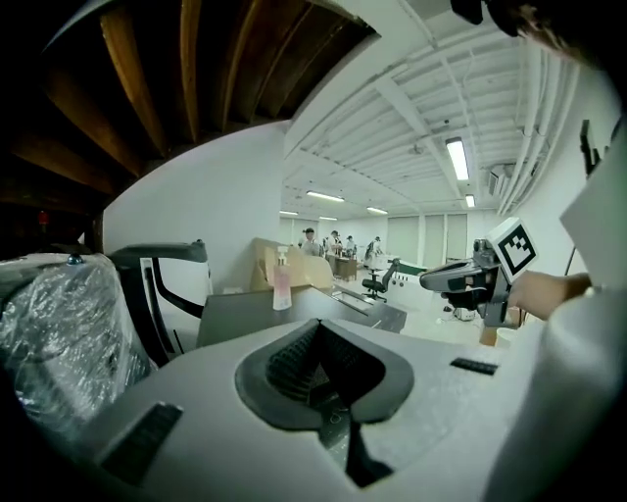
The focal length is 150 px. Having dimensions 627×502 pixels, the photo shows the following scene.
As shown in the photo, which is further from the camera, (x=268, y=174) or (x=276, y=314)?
(x=268, y=174)

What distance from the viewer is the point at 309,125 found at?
131.2 cm

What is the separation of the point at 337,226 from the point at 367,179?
8.801ft

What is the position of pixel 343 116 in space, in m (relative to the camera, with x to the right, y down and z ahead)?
(0.330, -1.538, 1.354)

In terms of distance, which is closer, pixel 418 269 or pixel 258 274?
pixel 258 274

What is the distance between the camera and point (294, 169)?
280.6cm

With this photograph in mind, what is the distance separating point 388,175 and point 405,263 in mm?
3611

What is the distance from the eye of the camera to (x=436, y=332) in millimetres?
1831

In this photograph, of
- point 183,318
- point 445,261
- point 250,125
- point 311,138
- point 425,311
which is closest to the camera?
point 183,318

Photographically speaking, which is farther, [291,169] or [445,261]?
[445,261]

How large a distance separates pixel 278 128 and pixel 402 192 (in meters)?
3.617

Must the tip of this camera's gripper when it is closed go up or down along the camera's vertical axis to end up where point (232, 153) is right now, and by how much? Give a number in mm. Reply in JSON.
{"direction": "up", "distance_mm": 937}

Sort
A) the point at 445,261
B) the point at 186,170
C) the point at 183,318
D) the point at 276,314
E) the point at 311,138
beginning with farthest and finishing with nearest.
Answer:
the point at 445,261, the point at 311,138, the point at 186,170, the point at 183,318, the point at 276,314

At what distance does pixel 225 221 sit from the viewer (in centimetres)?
122.2

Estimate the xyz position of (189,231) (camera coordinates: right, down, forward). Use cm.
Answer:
(-107.7, -14.5, 104.2)

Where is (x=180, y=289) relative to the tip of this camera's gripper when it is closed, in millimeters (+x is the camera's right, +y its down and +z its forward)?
(-769, 180, 541)

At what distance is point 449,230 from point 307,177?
5.261 meters

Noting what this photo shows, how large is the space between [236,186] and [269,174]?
38.1 centimetres

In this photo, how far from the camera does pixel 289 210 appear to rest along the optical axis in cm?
486.5

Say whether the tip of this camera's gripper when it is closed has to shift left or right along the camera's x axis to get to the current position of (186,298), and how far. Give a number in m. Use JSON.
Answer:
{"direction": "left", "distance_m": 0.751}

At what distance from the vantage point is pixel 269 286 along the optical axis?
0.797 m

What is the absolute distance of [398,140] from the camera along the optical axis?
161.7 cm

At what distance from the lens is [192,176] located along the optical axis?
0.969 metres

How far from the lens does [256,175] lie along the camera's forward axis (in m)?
1.319

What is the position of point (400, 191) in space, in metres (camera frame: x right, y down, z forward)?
(2.340, -1.567, 3.580)

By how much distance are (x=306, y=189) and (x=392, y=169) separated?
91.00 inches

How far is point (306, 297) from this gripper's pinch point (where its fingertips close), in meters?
0.635
